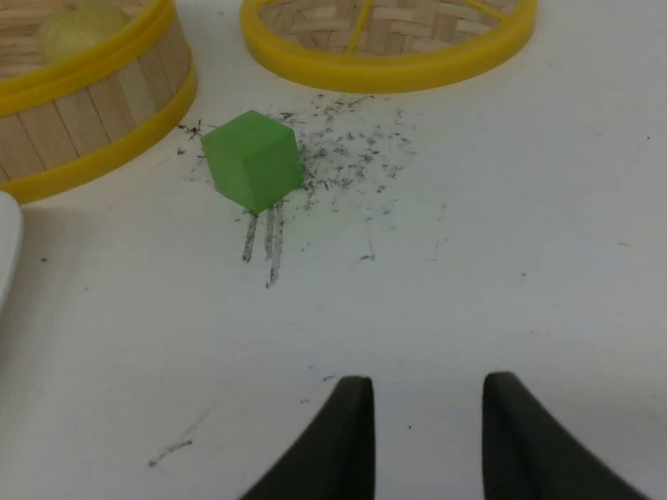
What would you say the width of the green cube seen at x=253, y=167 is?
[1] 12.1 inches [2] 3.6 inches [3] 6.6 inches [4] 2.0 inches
[4]
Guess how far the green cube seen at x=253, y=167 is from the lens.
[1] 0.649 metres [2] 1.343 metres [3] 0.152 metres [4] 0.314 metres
[4]
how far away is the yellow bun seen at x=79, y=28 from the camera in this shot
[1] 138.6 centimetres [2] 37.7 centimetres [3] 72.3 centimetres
[2]
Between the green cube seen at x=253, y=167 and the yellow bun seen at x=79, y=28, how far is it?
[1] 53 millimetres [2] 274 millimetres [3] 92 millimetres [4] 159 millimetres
[4]
